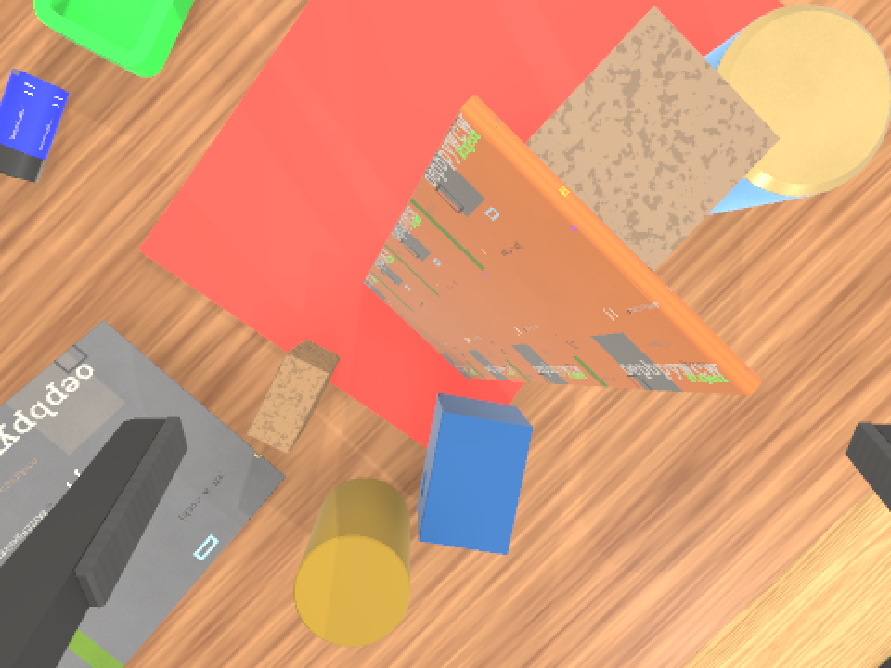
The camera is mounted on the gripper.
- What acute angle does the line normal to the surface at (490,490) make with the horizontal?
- 90 deg
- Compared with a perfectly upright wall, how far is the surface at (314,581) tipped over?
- 90 deg
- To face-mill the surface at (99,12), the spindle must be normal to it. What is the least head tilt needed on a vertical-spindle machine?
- 0 deg
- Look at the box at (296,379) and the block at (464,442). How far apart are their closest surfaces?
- 5.8 centimeters
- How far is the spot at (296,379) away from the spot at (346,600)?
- 10.3 centimeters
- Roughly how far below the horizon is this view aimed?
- 83 deg
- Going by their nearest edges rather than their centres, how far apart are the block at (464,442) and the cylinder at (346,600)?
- 0.6 centimeters
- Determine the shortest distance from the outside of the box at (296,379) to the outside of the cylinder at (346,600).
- 4.0 centimeters
